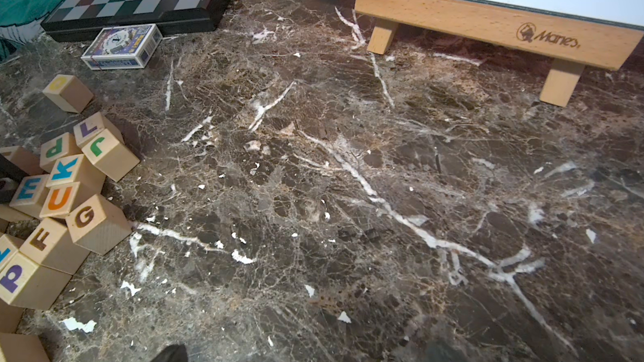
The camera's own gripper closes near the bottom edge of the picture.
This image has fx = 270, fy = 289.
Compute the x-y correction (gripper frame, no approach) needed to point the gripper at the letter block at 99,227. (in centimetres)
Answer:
In gripper coordinates, pointing the fingers straight at the letter block at 99,227 calls for a shift of 16.2 cm left and 2.6 cm down.
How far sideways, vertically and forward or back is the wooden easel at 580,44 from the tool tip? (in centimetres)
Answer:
That's 18.7 cm right, 9.5 cm up and 14.9 cm forward.
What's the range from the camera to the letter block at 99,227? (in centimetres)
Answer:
It's 21.7 cm away.
